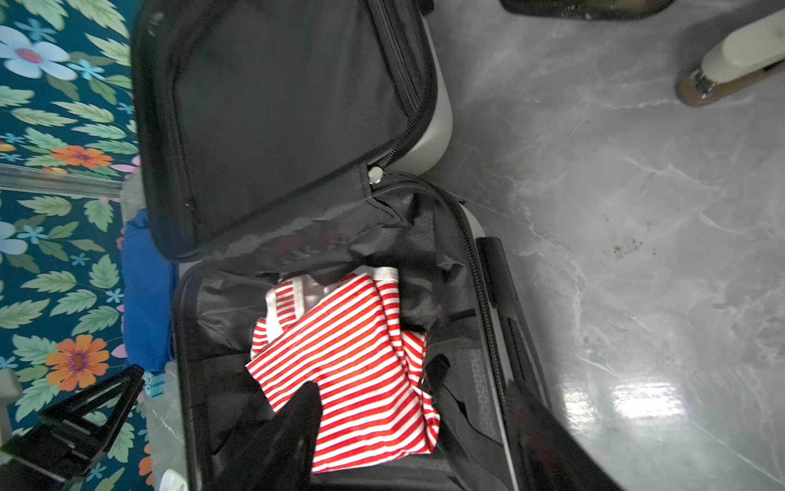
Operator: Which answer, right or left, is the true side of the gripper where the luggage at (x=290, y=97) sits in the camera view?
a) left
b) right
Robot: a
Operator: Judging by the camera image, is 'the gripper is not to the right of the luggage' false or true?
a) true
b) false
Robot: b
